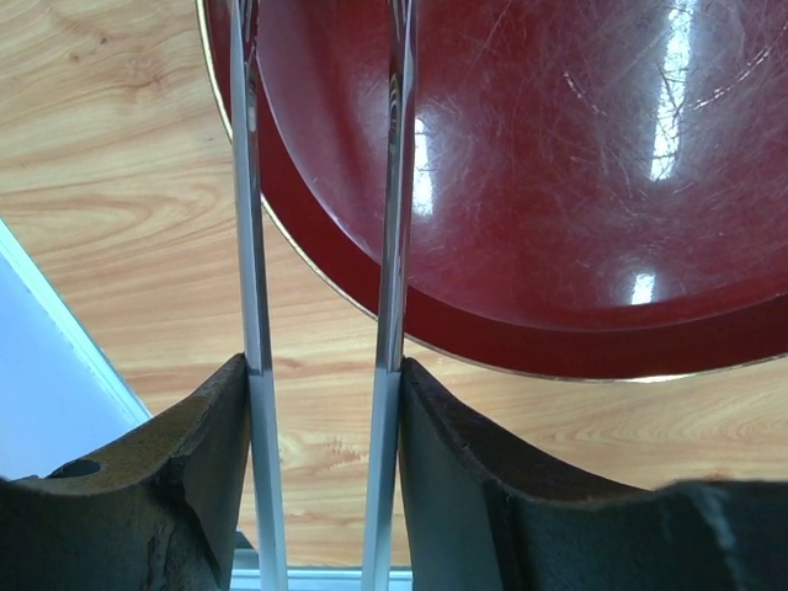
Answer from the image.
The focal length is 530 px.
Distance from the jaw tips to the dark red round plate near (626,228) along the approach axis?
82 mm
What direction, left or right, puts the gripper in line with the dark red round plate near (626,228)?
Right
